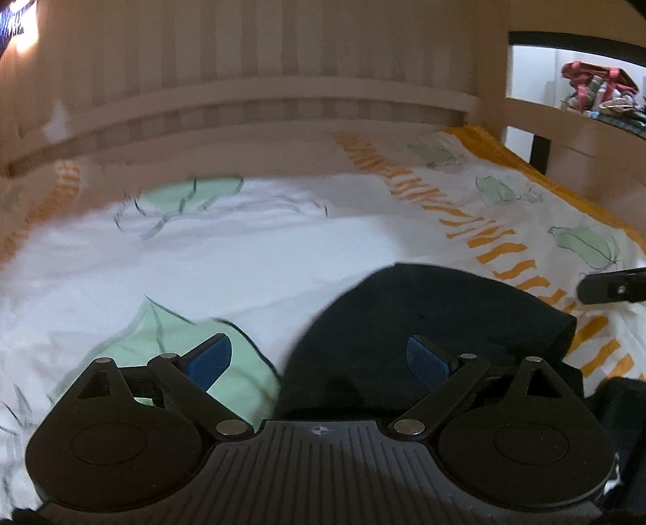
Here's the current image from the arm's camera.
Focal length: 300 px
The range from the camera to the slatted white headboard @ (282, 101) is 30.8 in.
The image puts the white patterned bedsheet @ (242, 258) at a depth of 13.0 in.
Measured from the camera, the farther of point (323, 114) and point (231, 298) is point (323, 114).
